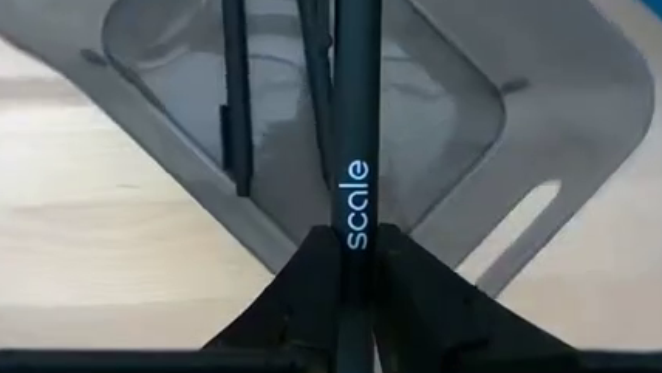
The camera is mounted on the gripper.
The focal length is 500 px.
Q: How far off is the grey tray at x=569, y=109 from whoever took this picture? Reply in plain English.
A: Its depth is about 24.8 cm.
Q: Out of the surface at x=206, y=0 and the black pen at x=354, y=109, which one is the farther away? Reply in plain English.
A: The more distant is the surface at x=206, y=0.
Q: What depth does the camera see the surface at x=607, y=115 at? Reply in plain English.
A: The depth is 25.0 cm.
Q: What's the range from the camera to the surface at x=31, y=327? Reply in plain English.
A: Approximately 23.2 cm.
